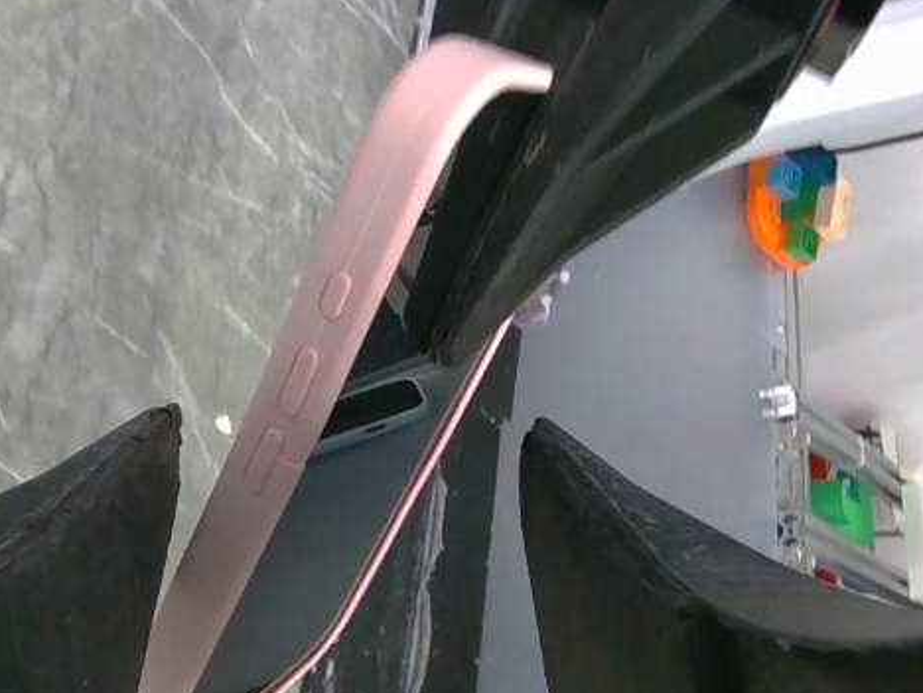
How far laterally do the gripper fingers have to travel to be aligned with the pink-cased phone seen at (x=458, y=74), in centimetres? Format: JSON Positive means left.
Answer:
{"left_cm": -1.5}
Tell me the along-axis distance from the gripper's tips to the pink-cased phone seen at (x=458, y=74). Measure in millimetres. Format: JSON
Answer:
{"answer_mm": 12}
